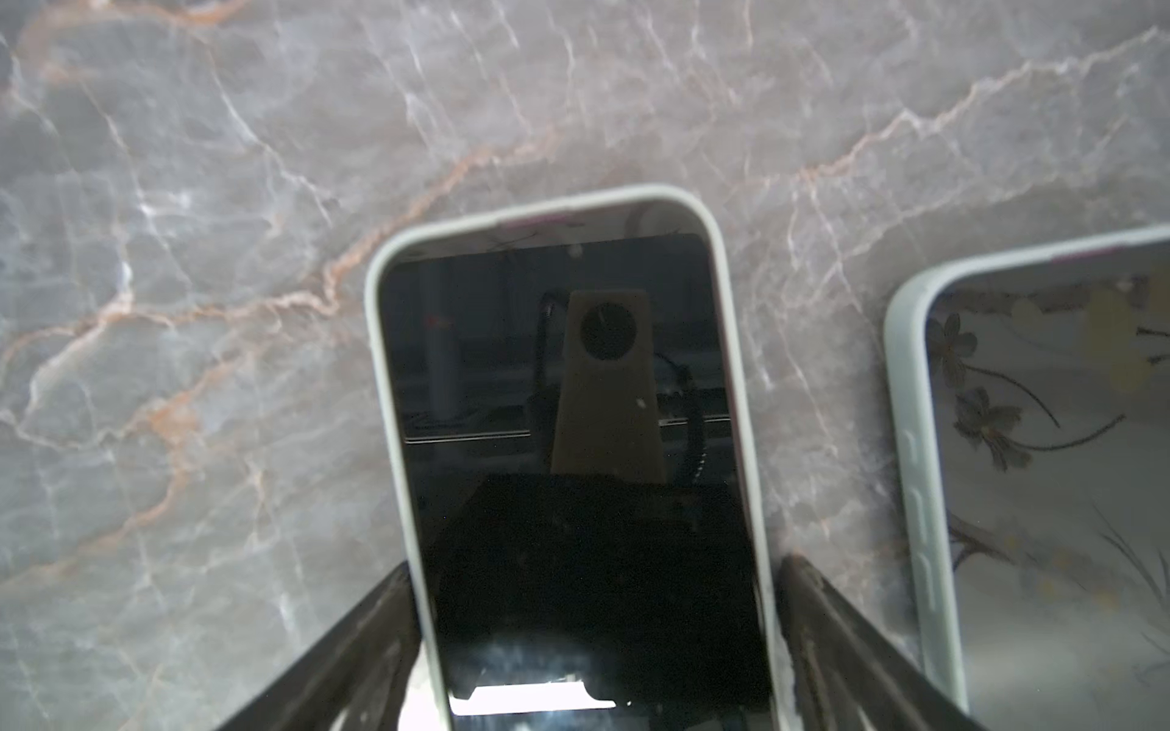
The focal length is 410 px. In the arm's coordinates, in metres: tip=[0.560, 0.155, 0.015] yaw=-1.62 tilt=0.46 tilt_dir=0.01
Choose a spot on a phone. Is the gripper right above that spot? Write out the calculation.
Phone: pixel (570, 380)
Spot straight below the gripper: (595, 586)
Offset right in the image ≈ -0.005 m
Offset up in the image ≈ 0.045 m
Image right, in the arm's axes = (cos(yaw), sin(yaw)) = (cos(-1.62), sin(-1.62)) = (-0.049, -0.999)
Image up, in the arm's axes = (-sin(yaw), cos(yaw)) = (0.999, -0.049)
Move = offset right × image right + offset up × image up = -0.005 × (-0.049, -0.999) + 0.045 × (0.999, -0.049) = (0.045, 0.003) m
Goal = tip + move = (0.560, 0.155) + (0.045, 0.003) = (0.605, 0.158) m
Distance to move = √(0.045² + 0.003²) = 0.045 m
Lined up (within 0.02 m)? 0.045 ≥ 0.02, so no
